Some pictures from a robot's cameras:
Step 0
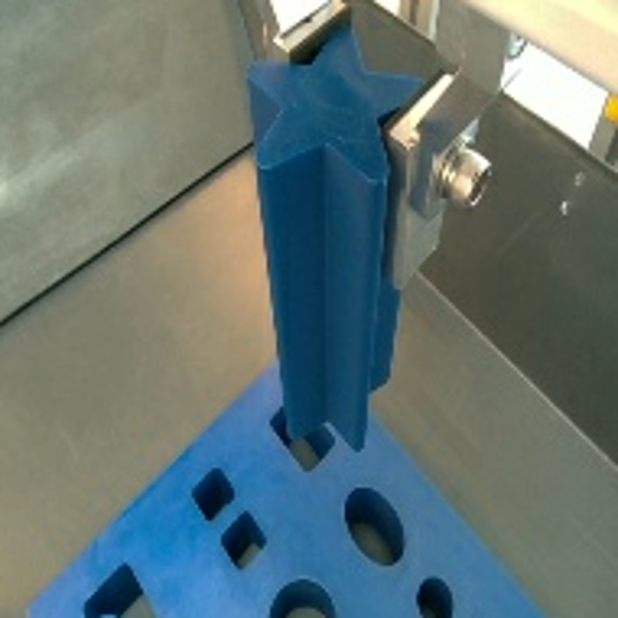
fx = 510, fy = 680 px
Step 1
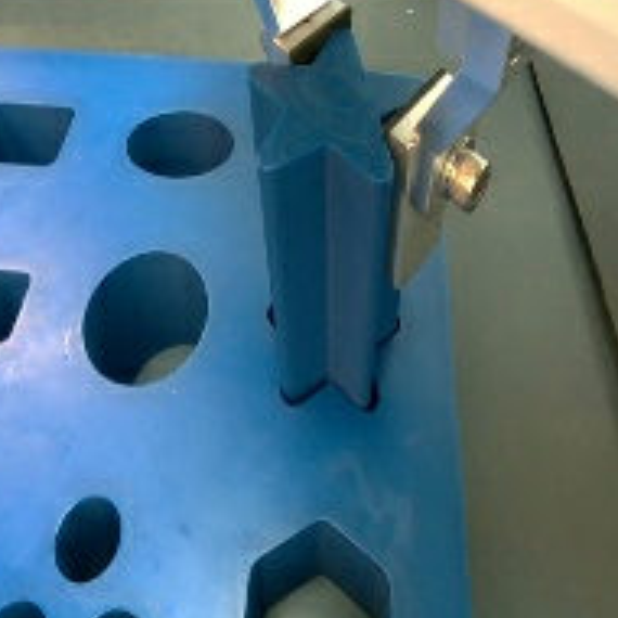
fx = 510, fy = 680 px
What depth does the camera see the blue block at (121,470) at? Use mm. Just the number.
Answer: 152
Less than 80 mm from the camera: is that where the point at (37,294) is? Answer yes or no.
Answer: No
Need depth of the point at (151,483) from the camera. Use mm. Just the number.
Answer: 151
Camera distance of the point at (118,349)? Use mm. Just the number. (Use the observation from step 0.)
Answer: 460
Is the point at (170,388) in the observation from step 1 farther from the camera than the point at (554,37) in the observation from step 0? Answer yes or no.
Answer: Yes
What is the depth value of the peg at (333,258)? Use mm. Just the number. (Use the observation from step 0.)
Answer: 128
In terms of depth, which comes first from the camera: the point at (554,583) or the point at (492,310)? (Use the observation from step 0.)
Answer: point at (554,583)
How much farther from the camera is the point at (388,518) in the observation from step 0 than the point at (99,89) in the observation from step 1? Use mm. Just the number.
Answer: 119
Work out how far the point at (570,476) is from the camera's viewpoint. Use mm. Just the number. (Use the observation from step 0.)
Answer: 394
